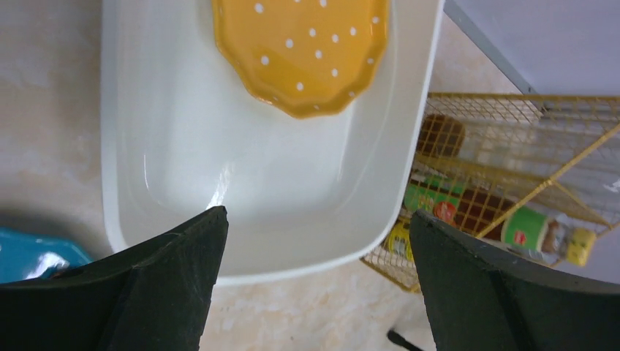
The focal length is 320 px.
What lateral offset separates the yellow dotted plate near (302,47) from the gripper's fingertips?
0.013 metres left
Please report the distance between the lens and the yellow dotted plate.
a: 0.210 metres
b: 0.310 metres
b
